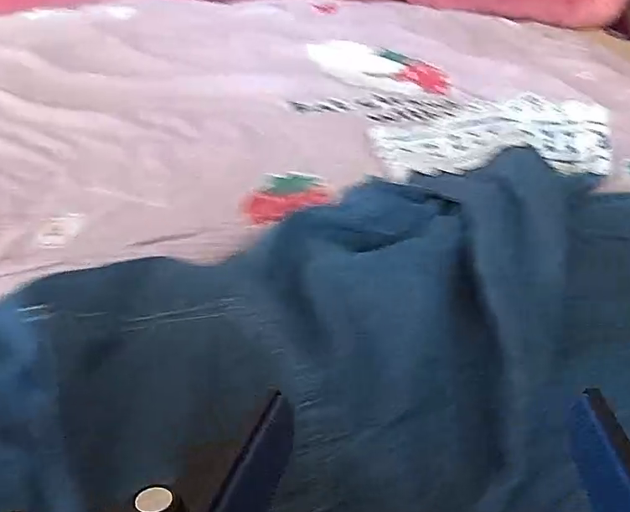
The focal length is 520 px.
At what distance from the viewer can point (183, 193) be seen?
0.338 metres

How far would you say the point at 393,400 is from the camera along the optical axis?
199 millimetres

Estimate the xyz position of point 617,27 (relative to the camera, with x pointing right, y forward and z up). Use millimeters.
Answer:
(675, 968, 552)

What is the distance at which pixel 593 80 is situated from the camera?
0.562 metres

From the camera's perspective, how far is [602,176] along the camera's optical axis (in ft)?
1.169

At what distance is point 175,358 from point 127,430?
3.7cm

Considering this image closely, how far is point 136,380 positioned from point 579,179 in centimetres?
31.8

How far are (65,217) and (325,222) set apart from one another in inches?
7.06

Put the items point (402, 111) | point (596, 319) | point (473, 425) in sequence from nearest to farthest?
point (473, 425)
point (596, 319)
point (402, 111)

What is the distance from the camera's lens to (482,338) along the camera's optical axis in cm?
22.2

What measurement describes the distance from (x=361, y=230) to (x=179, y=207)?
0.131 m

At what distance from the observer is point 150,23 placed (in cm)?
60.1

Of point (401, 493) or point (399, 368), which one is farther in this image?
point (399, 368)

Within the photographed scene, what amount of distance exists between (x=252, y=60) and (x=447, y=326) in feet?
1.313

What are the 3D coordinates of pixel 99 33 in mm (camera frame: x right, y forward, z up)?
(-286, 574, 277)

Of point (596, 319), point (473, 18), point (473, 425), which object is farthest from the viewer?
point (473, 18)

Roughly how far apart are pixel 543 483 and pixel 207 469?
0.145m

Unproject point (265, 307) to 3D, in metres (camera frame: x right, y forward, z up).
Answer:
(-0.021, 0.222, -0.022)

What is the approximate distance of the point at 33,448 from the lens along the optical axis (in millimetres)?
158

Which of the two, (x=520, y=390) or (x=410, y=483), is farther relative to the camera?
(x=520, y=390)

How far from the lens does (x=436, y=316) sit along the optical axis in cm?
22.0

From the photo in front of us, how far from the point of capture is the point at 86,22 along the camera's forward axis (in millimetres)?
604

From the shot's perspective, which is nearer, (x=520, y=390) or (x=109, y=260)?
(x=520, y=390)
